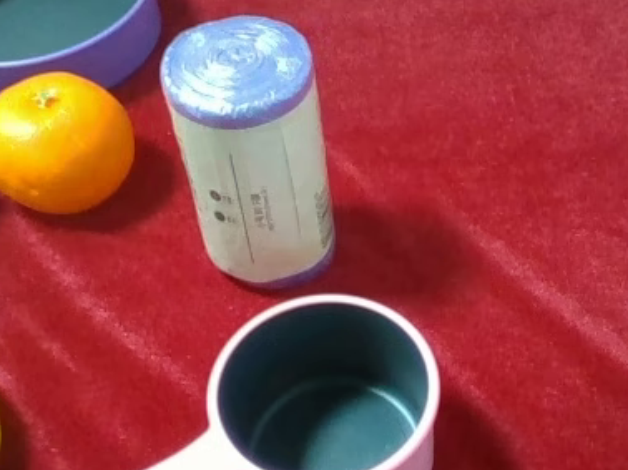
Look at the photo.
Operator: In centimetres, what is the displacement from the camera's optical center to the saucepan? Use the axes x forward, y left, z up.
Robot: [42.3, 0.0, -6.2]
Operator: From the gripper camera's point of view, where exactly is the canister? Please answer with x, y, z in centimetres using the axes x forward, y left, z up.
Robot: [40.3, 3.1, 4.9]
